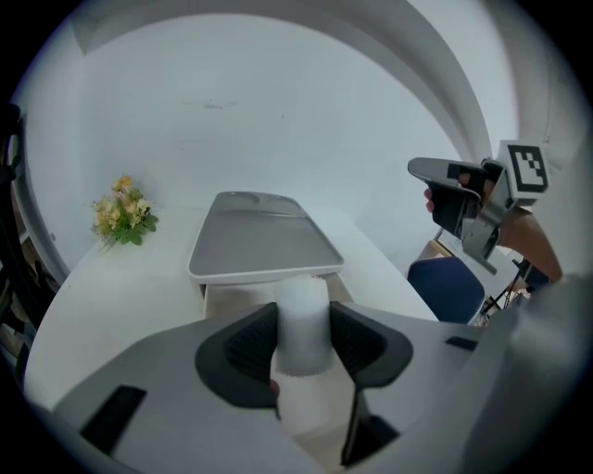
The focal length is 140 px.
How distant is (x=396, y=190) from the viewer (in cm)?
51.0

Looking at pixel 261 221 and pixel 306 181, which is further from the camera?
pixel 306 181

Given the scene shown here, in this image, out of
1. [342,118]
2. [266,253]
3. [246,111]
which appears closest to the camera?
[266,253]

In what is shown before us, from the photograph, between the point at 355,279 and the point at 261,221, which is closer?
the point at 261,221

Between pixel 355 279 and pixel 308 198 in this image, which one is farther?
pixel 308 198

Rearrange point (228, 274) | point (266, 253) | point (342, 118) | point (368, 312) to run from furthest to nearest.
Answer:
point (342, 118) → point (266, 253) → point (228, 274) → point (368, 312)

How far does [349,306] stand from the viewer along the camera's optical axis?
84mm

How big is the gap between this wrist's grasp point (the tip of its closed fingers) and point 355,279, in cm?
21.6

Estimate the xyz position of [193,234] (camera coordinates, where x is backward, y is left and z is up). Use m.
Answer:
(-0.284, 0.248, 0.004)

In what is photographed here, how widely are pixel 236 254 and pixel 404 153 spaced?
646 mm

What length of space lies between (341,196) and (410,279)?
0.622 metres

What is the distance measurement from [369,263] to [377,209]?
0.310m

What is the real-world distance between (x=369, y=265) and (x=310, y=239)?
0.697ft

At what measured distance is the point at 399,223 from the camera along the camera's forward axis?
2.094 ft

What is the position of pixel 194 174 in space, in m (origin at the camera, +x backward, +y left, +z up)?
(-0.309, 0.282, 0.168)

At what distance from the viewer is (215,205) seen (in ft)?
0.783

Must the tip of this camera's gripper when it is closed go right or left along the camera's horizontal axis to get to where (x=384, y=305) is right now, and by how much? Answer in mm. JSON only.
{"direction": "right", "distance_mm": 166}

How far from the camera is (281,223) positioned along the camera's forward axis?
0.243m

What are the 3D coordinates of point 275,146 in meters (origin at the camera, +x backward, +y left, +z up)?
(-0.330, 0.060, 0.237)

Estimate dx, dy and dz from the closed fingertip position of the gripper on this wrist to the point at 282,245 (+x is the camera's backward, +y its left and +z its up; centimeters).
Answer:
(-8.3, 3.0, 4.0)

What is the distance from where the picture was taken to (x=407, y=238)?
740 mm

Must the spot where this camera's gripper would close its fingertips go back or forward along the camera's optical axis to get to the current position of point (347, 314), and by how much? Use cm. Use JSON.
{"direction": "back", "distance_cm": 3.7}

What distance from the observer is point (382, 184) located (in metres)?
0.478

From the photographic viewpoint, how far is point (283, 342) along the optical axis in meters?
0.084

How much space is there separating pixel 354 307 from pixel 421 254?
1324 millimetres

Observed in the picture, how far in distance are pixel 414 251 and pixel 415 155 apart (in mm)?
749

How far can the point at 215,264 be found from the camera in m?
0.136
